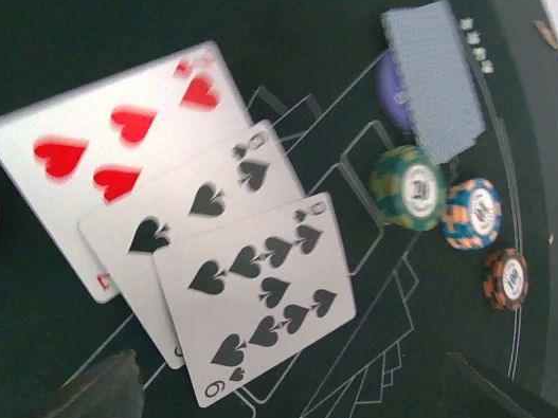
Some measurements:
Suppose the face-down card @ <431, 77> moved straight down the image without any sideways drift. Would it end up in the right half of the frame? yes
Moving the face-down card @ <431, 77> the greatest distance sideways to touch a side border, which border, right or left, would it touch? left
